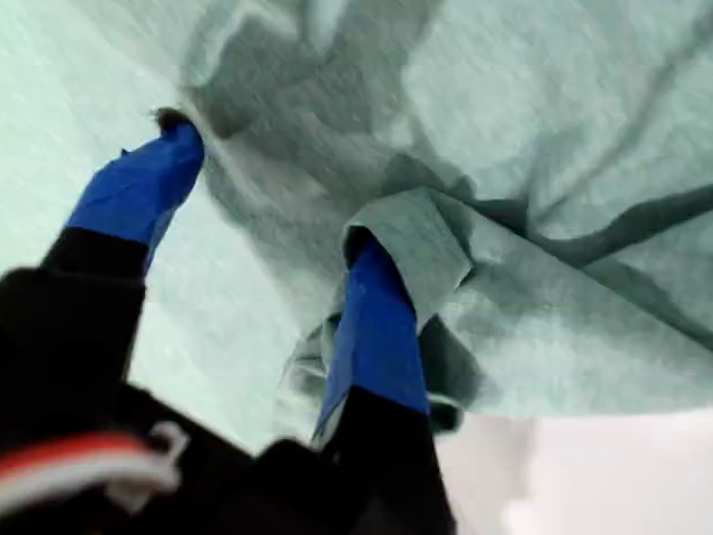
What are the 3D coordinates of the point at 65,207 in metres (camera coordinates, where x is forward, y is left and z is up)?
(0.222, 0.114, 0.024)

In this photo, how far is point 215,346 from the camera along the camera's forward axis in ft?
0.808

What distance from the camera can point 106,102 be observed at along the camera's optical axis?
7.37 inches

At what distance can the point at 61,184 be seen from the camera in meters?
0.215

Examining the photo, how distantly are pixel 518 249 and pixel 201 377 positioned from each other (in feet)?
0.571

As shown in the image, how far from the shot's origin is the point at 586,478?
0.196 meters

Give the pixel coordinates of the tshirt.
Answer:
(566, 163)

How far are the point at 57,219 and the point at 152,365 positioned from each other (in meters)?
0.080

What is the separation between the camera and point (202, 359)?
0.254 meters

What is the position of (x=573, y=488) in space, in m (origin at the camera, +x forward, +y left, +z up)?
(0.201, -0.077, -0.079)

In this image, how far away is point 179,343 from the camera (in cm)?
25.2

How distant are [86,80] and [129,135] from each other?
0.069 ft

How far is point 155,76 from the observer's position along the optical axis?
0.176m

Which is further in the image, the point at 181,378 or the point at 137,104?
the point at 181,378

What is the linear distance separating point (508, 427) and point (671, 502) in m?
0.057

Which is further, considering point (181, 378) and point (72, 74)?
point (181, 378)

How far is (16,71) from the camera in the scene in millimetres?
191
